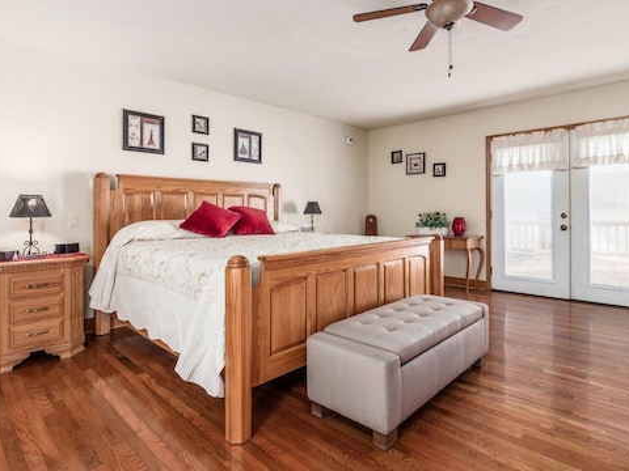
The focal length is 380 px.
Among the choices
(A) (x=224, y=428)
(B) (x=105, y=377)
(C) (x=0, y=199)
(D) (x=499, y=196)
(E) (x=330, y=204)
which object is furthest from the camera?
(E) (x=330, y=204)

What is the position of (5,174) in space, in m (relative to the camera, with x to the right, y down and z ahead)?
(-2.42, -0.48, 3.20)

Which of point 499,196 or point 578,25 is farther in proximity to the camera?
point 499,196

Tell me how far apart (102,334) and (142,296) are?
3.81 feet

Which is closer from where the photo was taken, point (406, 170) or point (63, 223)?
point (63, 223)

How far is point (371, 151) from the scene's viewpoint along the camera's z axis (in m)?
6.40

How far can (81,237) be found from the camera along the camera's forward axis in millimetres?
3575

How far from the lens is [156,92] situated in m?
3.98

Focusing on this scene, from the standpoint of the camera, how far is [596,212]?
4.11m

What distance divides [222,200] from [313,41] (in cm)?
202

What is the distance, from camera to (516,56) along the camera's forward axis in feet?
10.8

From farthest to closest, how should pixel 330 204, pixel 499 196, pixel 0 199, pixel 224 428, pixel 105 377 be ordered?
pixel 330 204, pixel 499 196, pixel 0 199, pixel 105 377, pixel 224 428

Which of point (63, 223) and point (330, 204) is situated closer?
point (63, 223)

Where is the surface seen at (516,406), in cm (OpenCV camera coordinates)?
(111, 94, 203)

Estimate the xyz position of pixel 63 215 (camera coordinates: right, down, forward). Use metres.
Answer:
(-2.15, -0.18, 3.47)

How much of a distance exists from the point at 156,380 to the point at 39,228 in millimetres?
1801

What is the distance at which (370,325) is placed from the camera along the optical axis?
208 centimetres

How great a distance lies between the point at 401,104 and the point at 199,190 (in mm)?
2696

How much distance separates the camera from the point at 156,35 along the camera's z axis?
9.98ft

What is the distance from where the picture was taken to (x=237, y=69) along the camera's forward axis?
12.3 feet

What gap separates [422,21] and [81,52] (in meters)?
2.83

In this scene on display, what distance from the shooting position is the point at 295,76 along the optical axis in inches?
153

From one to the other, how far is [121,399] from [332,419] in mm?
1241
